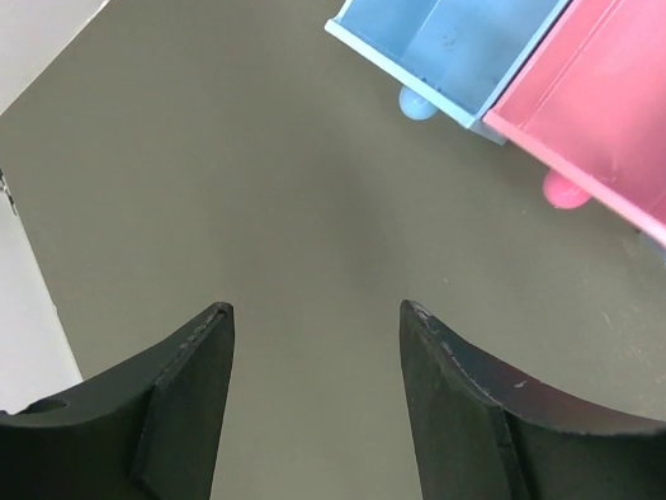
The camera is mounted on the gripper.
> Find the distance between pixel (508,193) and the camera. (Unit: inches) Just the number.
9.9
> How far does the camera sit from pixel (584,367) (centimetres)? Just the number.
24.6
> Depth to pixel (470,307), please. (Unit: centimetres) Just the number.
26.6
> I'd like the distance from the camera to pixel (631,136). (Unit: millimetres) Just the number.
224
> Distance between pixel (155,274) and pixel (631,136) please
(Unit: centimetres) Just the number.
30.5
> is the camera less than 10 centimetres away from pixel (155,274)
Nope
